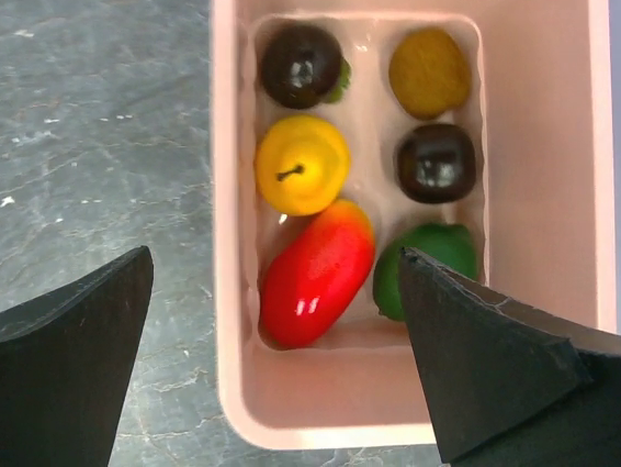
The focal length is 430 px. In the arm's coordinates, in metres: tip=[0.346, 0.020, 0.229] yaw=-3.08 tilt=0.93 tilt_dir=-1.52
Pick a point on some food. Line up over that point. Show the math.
Food: pixel (306, 165)
Going straight down, the gripper lands at: (268, 234)
Offset right in the picture ≈ 0.024 m
Offset up in the picture ≈ 0.049 m
Picture right, in the arm's axes = (cos(yaw), sin(yaw)) = (cos(-3.08), sin(-3.08)) = (-0.998, -0.062)
Picture up, in the arm's axes = (-sin(yaw), cos(yaw)) = (0.062, -0.998)
Move = offset right × picture right + offset up × picture up = 0.024 × (-0.998, -0.062) + 0.049 × (0.062, -0.998) = (-0.021, -0.050) m
Goal = tip + move = (0.346, 0.020) + (-0.021, -0.050) = (0.325, -0.030) m
Distance to move = √((-0.021)² + (-0.050)²) = 0.054 m
Already lined up (within 0.02 m)? 0.054 ≥ 0.02, so no
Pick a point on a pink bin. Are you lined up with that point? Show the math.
Pink bin: pixel (225, 270)
Going straight down, the gripper lands at: (268, 234)
Offset right in the picture ≈ -0.023 m
Offset up in the picture ≈ -0.014 m
Picture right, in the arm's axes = (cos(yaw), sin(yaw)) = (cos(-3.08), sin(-3.08)) = (-0.998, -0.062)
Picture up, in the arm's axes = (-sin(yaw), cos(yaw)) = (0.062, -0.998)
Move = offset right × picture right + offset up × picture up = -0.023 × (-0.998, -0.062) + (-0.014) × (0.062, -0.998) = (0.022, 0.015) m
Goal = tip + move = (0.346, 0.020) + (0.022, 0.015) = (0.368, 0.035) m
Distance to move = √(0.022² + 0.015²) = 0.027 m
Lined up (within 0.02 m)? 0.027 ≥ 0.02, so no
